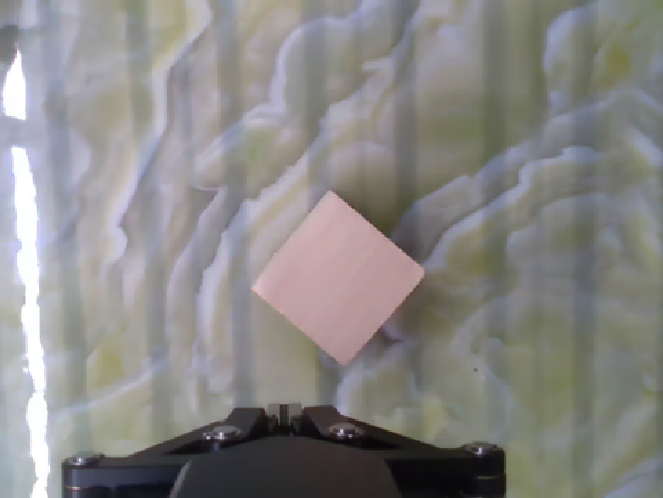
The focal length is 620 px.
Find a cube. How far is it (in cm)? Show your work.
Pixel: (337, 277)
Edges: (297, 326), (377, 231)
Size in pixels = √((377 - 297)² + (326 - 231)²) = 124 px
Actual size ≈ 4.9 cm
Distance from the camera = focal length · actual size / size in pixels = 620 · 4.9 / 124 = 24.5 cm
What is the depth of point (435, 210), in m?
0.288
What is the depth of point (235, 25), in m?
0.281
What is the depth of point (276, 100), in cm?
28.4
